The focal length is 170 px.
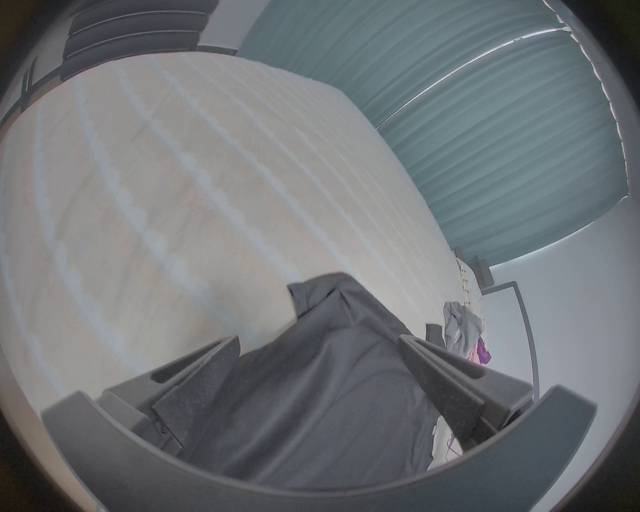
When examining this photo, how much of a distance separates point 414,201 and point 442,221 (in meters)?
0.888

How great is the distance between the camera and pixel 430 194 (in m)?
1.282

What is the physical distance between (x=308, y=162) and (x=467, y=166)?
147.0 cm

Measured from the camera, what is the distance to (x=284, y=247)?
19.9 centimetres

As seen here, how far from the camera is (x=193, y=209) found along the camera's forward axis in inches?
5.65

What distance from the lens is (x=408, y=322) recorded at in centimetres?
33.2

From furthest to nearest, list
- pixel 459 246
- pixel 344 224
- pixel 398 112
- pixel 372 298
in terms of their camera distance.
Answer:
1. pixel 459 246
2. pixel 398 112
3. pixel 344 224
4. pixel 372 298

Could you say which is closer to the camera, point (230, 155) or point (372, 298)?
point (230, 155)

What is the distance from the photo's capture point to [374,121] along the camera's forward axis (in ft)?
3.650

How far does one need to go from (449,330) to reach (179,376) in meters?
0.692

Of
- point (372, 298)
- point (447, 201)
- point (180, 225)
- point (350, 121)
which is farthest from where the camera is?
point (447, 201)

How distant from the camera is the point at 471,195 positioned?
43.86 inches

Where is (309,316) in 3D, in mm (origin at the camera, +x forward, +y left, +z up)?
(174, 12, -62)

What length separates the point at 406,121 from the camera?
101.9 cm

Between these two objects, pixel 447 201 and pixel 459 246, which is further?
pixel 459 246

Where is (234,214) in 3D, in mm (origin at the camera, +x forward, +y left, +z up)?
(172, 91, 45)

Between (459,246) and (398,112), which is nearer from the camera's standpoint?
(398,112)

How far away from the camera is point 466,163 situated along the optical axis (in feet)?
3.259

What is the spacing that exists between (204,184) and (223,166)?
0.038 metres

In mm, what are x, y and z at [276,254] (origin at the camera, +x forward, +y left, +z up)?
(190, 49, 1)

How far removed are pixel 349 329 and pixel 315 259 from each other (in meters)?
0.100

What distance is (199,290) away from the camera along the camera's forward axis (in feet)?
0.421

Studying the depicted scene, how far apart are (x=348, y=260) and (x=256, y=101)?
0.359 meters
